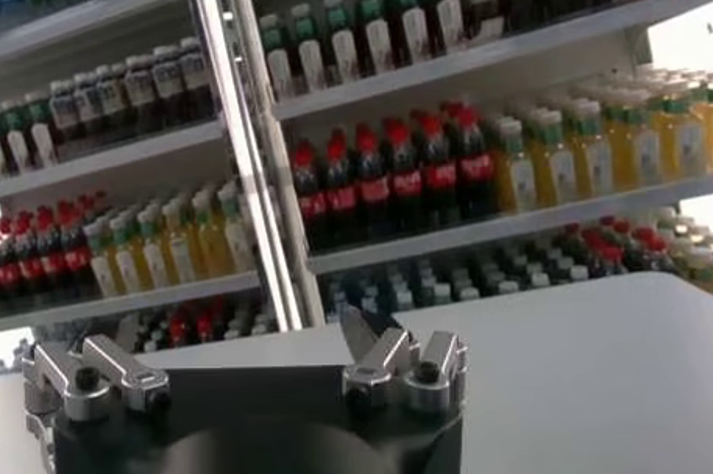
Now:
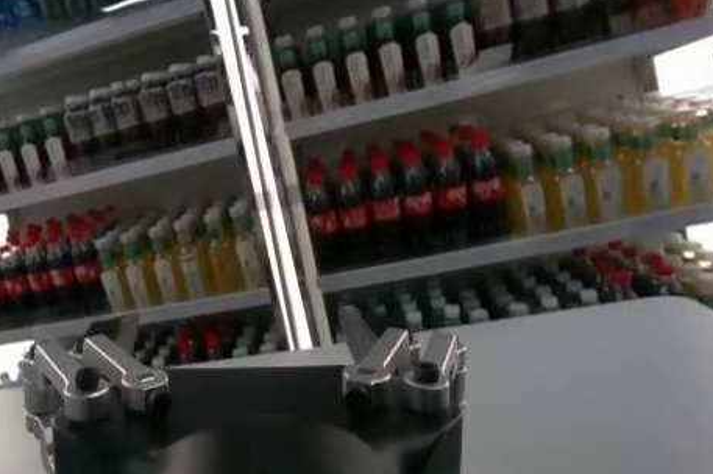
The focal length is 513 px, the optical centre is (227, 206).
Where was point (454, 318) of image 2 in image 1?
[445, 297]
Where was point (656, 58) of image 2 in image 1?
[650, 29]
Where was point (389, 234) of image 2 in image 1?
[378, 215]
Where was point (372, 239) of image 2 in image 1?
[361, 220]
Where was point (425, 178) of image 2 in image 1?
[413, 157]
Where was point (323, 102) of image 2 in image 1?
[310, 82]
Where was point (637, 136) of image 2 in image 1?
[628, 110]
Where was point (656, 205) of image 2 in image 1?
[647, 179]
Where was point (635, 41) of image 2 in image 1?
[627, 12]
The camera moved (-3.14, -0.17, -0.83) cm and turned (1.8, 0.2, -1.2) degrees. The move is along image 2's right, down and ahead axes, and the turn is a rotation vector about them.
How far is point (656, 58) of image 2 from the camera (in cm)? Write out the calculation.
Match in image 1: (650, 29)
Lens distortion: small
With the camera's turn undone = (650, 29) rotated by (-1.8, -0.2, 1.2) degrees = (646, 56)
Disparity in x = 646 − 656 = -10 px
Pixels from centre = 646 − 227 = 419 px
Depth = (focal length × move right − pixels from centre × move ahead) ÷ disparity = (513 × (-3.14) − 419 × (-0.83)) ÷ (-10) = (-1610.82 − (-347.77)) ÷ (-10) = -1263.05 ÷ (-10) = 126.3 cm
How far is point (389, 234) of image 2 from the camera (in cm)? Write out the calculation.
Match in image 1: (378, 215)
Lens distortion: small
With the camera's turn undone = (378, 215) rotated by (-1.8, -0.2, 1.2) degrees = (376, 234)
Disparity in x = 376 − 389 = -13 px
Pixels from centre = 376 − 227 = 149 px
Depth = (focal length × move right − pixels from centre × move ahead) ÷ disparity = (513 × (-3.14) − 149 × (-0.83)) ÷ (-13) = (-1610.82 − (-123.67)) ÷ (-13) = -1487.15 ÷ (-13) = 114.4 cm
